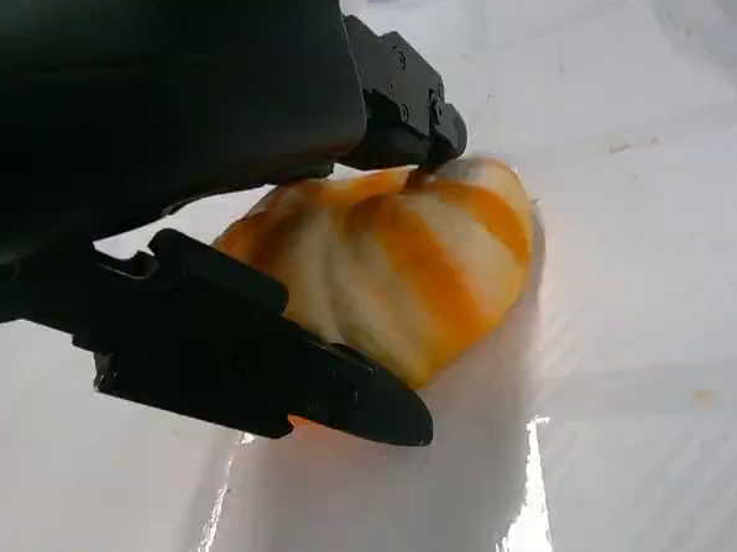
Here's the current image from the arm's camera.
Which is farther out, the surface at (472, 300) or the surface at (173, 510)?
surface at (173, 510)
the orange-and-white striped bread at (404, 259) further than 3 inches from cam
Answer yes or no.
yes
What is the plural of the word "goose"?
Geese
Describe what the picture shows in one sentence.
A black gripper is closing around a rounded, orange-and-white striped object that looks like a bread roll, on a shiny white surface.
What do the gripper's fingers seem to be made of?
Hard plastic or metal
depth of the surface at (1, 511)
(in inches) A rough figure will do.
8
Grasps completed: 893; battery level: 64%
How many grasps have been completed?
893 grasps
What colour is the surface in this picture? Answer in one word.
White
